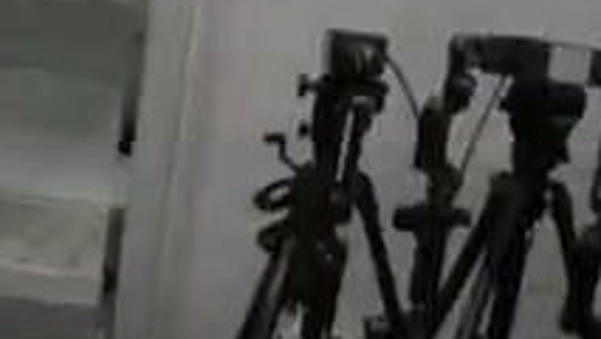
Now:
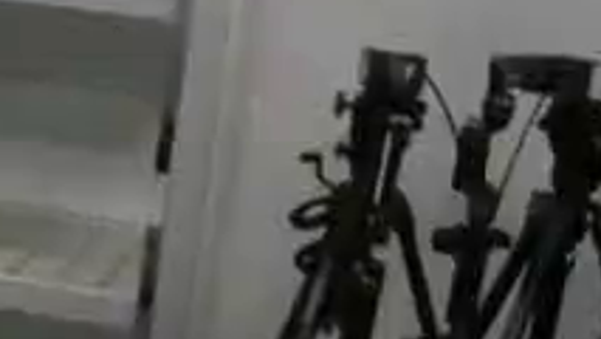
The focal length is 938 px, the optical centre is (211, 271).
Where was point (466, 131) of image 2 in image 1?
[427, 112]
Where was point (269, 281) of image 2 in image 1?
[233, 260]
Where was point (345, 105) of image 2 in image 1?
[308, 87]
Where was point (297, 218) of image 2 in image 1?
[262, 200]
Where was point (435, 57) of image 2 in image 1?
[396, 38]
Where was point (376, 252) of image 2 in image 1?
[339, 232]
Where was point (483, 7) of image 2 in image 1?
out of view
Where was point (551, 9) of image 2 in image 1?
out of view
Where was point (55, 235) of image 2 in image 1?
[20, 218]
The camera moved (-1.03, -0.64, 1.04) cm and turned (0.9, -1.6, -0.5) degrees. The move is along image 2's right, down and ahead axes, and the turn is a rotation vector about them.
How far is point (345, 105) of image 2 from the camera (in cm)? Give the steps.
Match in image 1: (308, 87)
Lens distortion: small
With the camera's turn undone = (308, 87) rotated by (-0.9, 1.6, 0.5) degrees = (336, 103)
Parallax in x = 336 - 345 = -9 px, too small to triangulate
Depth by eye: about 121.8 cm
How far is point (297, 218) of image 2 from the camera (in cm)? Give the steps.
Match in image 1: (262, 200)
Lens distortion: small
With the camera's turn undone = (262, 200) rotated by (-0.9, 1.6, 0.5) degrees = (289, 215)
Parallax in x = 289 - 297 = -8 px, too small to triangulate
Depth by eye: about 137.0 cm
